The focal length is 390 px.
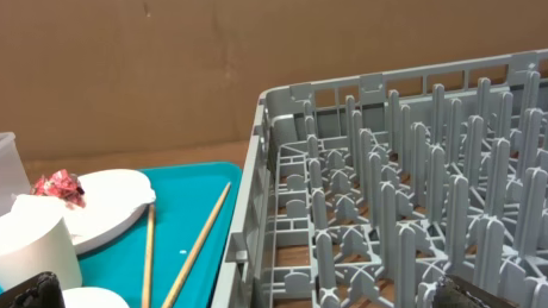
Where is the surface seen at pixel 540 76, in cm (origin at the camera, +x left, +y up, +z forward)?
(-34.9, 10.2, 53.1)

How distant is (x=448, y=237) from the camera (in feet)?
1.032

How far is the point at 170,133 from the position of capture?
65.5 cm

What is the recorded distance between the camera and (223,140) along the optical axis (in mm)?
652

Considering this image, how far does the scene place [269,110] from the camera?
1.735 ft

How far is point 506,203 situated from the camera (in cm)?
36.4

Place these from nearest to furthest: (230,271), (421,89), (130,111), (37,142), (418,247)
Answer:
(230,271) → (418,247) → (421,89) → (130,111) → (37,142)

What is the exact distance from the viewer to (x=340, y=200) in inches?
15.25

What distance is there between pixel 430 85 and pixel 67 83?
0.571m

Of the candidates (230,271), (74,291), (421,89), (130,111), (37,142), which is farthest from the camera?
(37,142)

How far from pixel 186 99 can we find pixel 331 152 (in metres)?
0.272

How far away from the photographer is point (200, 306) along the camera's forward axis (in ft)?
1.053

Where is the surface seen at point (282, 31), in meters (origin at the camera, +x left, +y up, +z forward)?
(-0.012, 0.178, 0.561)

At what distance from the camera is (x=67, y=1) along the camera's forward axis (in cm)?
56.8

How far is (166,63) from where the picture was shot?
0.598 metres

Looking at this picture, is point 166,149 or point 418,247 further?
point 166,149

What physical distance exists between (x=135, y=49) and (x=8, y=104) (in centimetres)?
28.4

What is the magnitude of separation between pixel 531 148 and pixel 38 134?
2.471 ft

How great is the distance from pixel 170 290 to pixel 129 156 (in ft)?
1.248

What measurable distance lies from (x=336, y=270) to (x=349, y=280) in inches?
0.53

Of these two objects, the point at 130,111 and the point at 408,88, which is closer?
the point at 408,88

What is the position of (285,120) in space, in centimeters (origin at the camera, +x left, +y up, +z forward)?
(-1.4, 4.6, 53.5)

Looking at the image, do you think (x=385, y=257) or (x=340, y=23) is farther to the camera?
(x=340, y=23)
